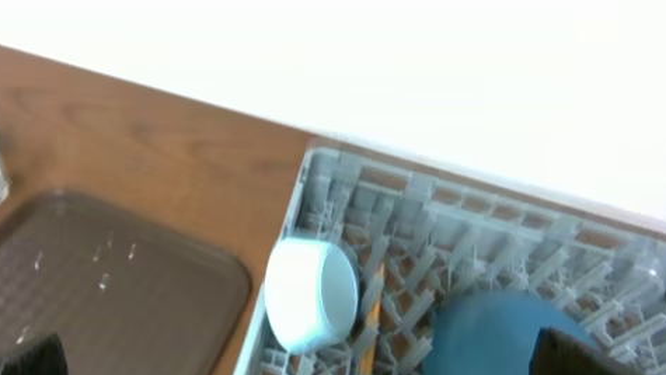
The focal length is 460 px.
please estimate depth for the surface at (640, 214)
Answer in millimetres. 720 millimetres
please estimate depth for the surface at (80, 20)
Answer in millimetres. 668 millimetres
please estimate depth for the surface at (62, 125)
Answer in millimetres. 639 millimetres
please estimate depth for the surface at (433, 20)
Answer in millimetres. 576 millimetres
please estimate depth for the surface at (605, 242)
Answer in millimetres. 604 millimetres
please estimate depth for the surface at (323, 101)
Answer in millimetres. 689 millimetres
